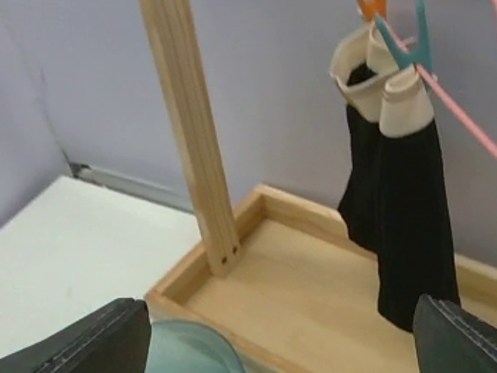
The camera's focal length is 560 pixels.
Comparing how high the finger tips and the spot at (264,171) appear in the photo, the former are lower.
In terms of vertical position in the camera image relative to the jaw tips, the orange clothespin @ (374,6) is further up.
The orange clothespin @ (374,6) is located 16.3in from the end effector's fingertips.
